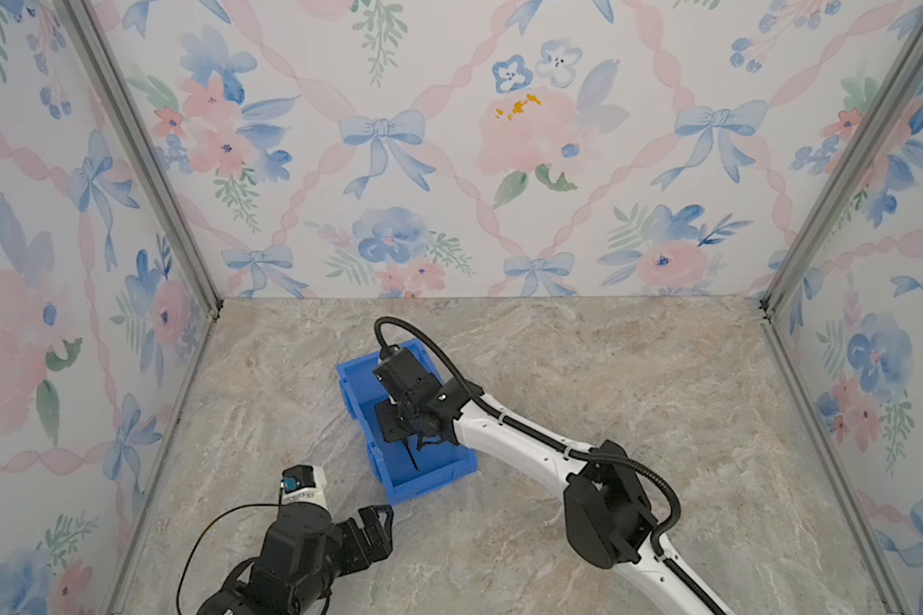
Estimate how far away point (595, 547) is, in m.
0.65
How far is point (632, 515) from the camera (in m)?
0.68
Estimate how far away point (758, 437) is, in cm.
102.2
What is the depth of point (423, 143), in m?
0.99
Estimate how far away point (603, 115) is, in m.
0.95
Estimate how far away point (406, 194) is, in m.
1.07
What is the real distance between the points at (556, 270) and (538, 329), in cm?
13.1
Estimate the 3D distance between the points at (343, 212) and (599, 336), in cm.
54.9
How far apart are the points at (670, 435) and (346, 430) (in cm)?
56.8
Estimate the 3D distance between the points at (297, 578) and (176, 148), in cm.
76.5
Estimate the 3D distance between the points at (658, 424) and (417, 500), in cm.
44.7
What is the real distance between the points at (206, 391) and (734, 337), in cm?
102.8
